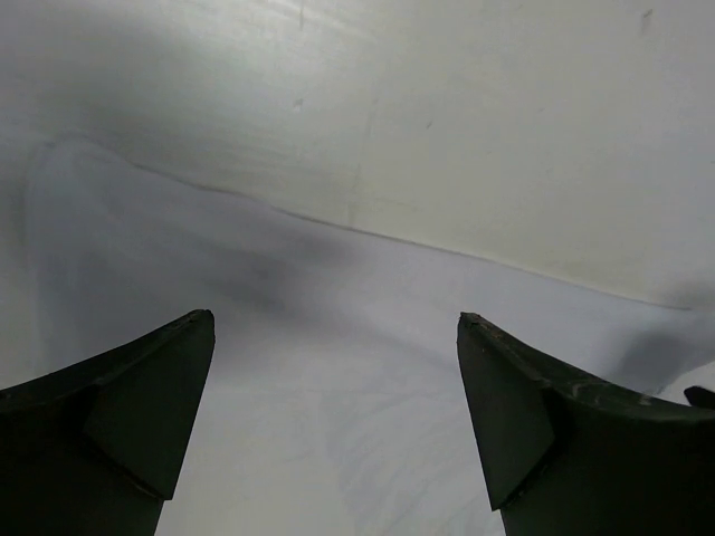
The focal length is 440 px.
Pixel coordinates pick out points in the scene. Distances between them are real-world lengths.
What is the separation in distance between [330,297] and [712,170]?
0.305 meters

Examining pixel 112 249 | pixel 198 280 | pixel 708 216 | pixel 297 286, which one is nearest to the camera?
pixel 112 249

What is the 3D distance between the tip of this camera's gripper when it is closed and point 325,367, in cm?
12.4

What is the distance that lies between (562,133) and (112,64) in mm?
228

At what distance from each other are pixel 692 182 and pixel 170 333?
372 mm

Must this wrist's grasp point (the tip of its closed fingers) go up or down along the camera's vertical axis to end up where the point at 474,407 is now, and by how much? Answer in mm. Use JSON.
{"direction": "down", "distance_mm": 23}

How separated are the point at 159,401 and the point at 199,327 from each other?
0.032 meters

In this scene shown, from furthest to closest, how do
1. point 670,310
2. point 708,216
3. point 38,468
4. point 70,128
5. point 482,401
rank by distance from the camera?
point 670,310
point 708,216
point 70,128
point 482,401
point 38,468

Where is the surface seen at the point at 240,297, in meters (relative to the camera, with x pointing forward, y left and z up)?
(0.220, 0.054, -0.013)

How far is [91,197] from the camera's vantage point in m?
0.172

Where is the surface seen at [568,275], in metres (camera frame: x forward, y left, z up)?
(0.315, -0.158, -0.002)

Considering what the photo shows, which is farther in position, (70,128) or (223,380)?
(223,380)

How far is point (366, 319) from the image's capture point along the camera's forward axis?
260mm

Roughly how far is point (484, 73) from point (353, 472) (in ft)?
0.924

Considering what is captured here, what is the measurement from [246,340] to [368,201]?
9.7cm

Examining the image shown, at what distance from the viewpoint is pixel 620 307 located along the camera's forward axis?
0.365 meters

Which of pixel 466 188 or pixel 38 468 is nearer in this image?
pixel 38 468

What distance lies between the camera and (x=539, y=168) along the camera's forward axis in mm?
255

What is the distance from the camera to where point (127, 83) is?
0.521ft

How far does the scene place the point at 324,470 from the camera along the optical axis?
0.314 metres

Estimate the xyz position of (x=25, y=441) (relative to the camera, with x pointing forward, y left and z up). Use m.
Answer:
(0.066, 0.049, -0.026)

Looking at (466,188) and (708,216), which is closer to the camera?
(466,188)

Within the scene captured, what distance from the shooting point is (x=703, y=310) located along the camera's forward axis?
0.428 meters

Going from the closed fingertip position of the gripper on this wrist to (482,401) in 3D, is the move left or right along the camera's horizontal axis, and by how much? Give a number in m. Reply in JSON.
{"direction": "right", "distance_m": 0.042}

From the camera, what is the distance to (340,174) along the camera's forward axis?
0.686 feet

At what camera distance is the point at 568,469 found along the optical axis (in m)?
0.073

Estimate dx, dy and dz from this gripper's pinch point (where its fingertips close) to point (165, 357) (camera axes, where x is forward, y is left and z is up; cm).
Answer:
(-3.6, 4.2, -0.5)
